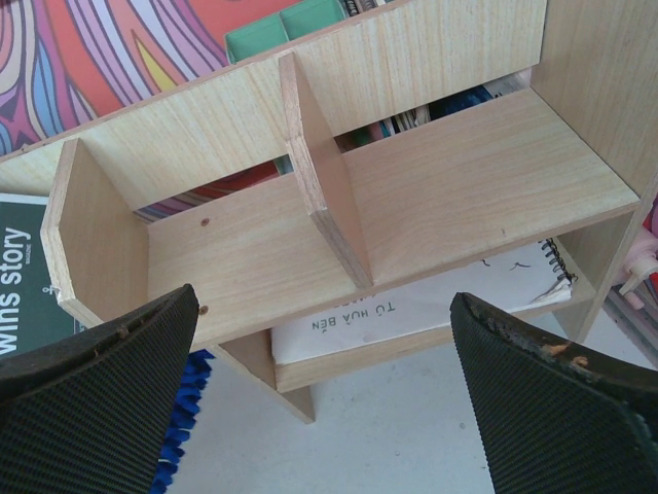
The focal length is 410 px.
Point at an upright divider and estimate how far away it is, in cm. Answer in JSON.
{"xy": [324, 196], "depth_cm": 22.3}
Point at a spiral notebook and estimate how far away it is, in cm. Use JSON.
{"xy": [432, 304], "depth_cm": 38.3}
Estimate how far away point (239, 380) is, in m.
0.551
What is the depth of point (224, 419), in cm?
52.5
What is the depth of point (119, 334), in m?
0.098
